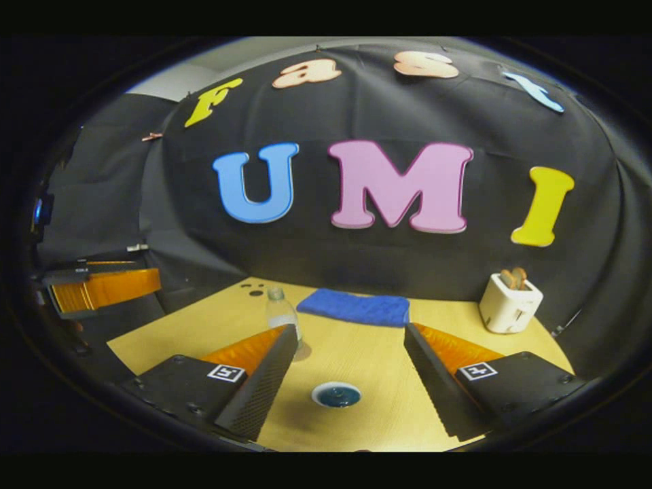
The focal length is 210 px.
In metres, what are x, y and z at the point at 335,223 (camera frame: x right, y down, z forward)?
(0.027, -0.066, 0.575)

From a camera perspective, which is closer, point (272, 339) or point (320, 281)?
point (272, 339)

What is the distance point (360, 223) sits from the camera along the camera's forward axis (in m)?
0.549

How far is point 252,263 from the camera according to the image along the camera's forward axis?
792 mm

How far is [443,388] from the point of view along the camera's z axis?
0.187ft

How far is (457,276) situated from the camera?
52.8 cm

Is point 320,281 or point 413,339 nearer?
point 413,339

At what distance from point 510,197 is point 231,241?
0.952 meters

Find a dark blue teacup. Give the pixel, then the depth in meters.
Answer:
(336, 395), 0.290 meters

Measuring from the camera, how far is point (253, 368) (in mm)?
78

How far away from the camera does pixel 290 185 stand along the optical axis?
0.552 m

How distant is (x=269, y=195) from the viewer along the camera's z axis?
59.2 centimetres

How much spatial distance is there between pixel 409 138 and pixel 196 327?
0.859 metres

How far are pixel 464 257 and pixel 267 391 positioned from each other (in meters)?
0.602

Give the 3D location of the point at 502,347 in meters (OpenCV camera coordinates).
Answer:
(0.488, 0.318, 0.321)

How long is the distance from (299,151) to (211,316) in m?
0.640

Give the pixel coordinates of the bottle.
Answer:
(281, 312)

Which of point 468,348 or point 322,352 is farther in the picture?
point 322,352

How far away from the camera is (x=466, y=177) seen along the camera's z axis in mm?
389
